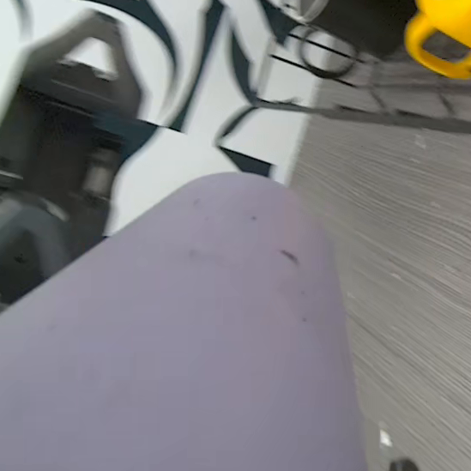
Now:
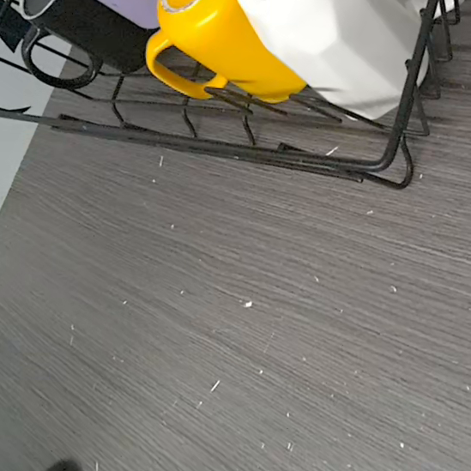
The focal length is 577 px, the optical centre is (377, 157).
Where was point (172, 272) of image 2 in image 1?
[439, 248]
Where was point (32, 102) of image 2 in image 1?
[299, 93]
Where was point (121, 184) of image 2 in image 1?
[385, 164]
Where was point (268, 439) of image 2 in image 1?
out of view
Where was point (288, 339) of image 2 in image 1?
out of view
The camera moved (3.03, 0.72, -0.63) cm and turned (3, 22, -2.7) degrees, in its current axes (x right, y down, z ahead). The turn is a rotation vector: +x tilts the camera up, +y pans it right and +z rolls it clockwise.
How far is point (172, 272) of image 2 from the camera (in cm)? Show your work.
Match in image 1: (439, 248)
Lens distortion: small, but non-square pixels can throw off triangulation
Estimated depth ≈ 47.0 cm
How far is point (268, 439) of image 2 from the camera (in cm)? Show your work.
Match in image 1: out of view, so can't triangulate
Estimated depth ≈ 37.3 cm
